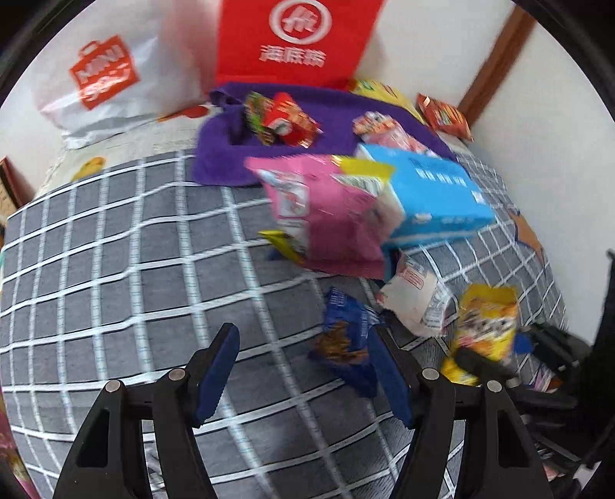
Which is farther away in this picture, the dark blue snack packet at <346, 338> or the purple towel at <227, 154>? the purple towel
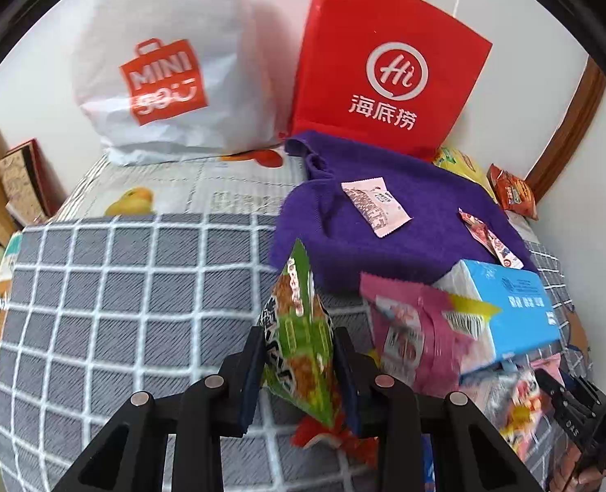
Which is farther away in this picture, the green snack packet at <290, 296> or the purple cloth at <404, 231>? the purple cloth
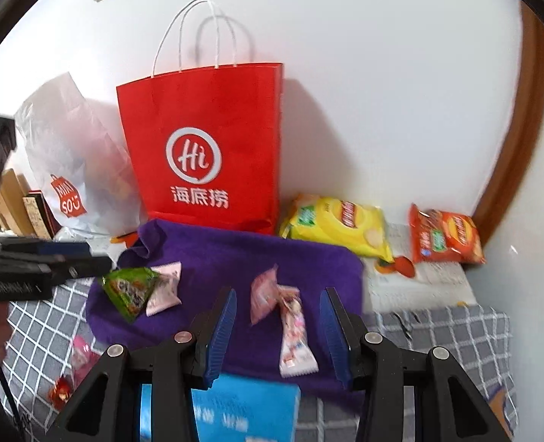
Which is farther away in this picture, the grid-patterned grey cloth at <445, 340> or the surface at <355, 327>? the grid-patterned grey cloth at <445, 340>
